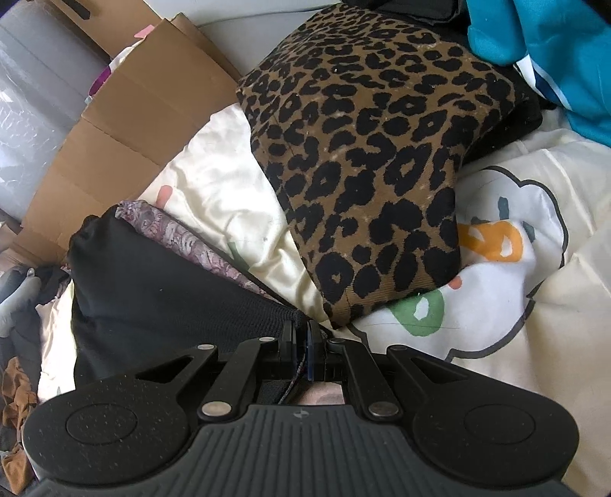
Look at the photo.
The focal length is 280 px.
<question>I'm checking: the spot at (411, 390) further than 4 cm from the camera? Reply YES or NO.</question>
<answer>YES.</answer>
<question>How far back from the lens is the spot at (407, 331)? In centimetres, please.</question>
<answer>Around 14.8 cm.</answer>
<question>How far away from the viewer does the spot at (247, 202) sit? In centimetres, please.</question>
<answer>Around 27.8 cm.</answer>
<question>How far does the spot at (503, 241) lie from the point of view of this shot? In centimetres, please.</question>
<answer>Around 13.8 cm.</answer>
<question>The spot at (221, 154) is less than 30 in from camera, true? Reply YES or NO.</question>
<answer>YES.</answer>
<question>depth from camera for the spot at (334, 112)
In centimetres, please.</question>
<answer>Around 17.9 cm.</answer>
